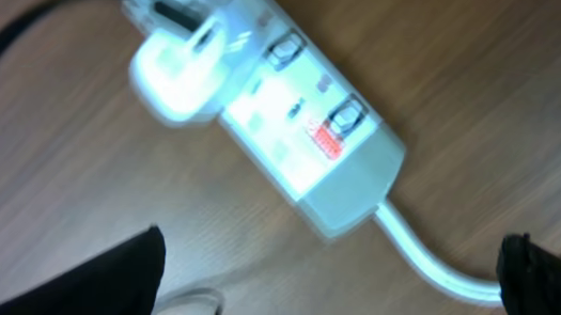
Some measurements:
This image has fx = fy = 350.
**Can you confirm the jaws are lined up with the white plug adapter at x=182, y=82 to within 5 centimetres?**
nope

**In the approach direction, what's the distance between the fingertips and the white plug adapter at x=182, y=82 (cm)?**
About 9.9 centimetres along the axis.

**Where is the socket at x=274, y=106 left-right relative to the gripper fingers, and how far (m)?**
Roughly 0.035 metres to the left.

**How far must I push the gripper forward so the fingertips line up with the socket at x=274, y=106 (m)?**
I'd say 0.116 metres.

